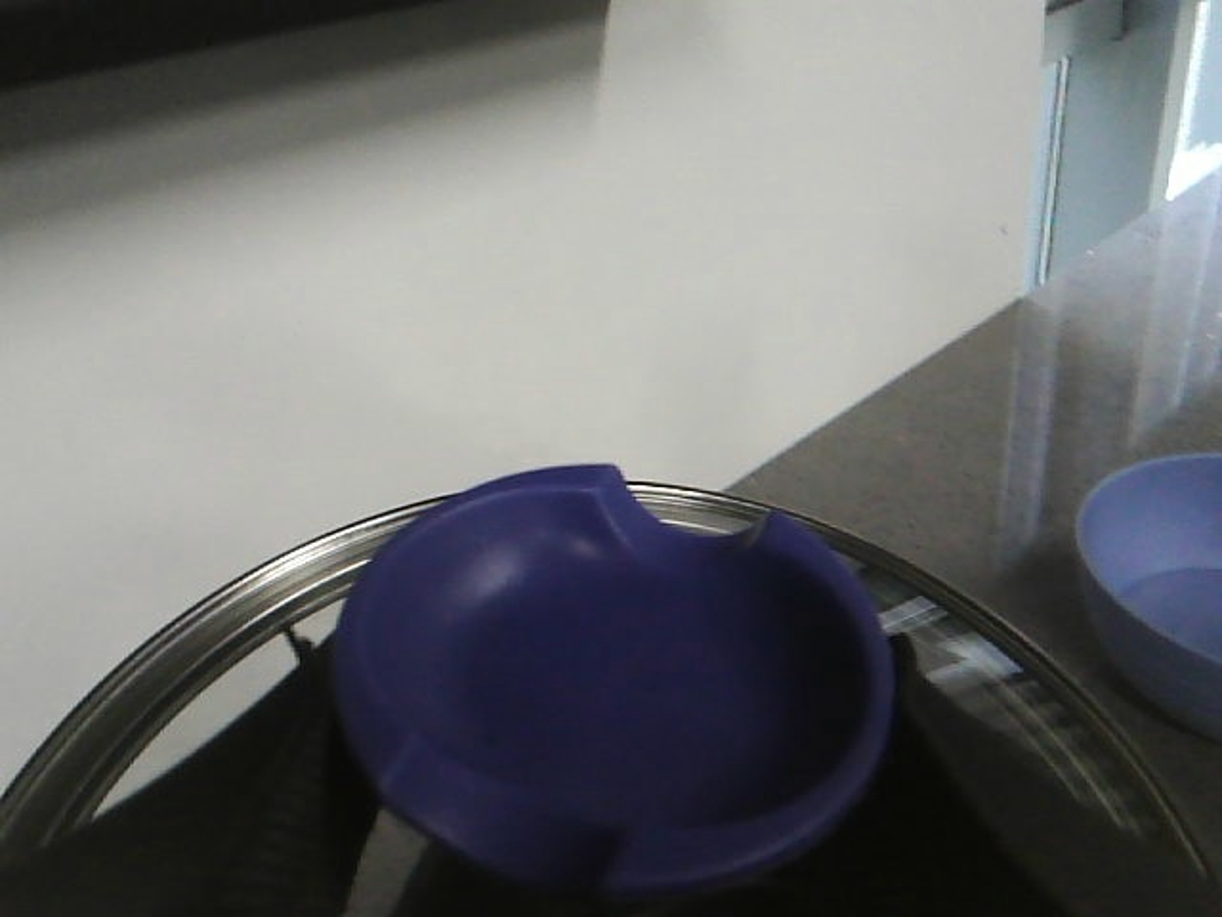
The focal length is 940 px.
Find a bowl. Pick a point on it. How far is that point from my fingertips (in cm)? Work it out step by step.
Where the fingertips would meet: pixel (609, 688), depth ≈ 11.6 cm
Bowl: pixel (617, 702), depth ≈ 10.9 cm
Forward = object depth − fingertip depth = 10.9 − 11.6 = -0.7 cm
Right of the fingertips ≈ 0.1 cm
Down from the fingertips ≈ 0.0 cm
Distance = √(forward² + right² + down²) = √((-0.7)² + 0.1² + 0.0²) = 0.7 cm
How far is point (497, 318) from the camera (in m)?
0.42
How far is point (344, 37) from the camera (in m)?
0.34
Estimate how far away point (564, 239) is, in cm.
43.5
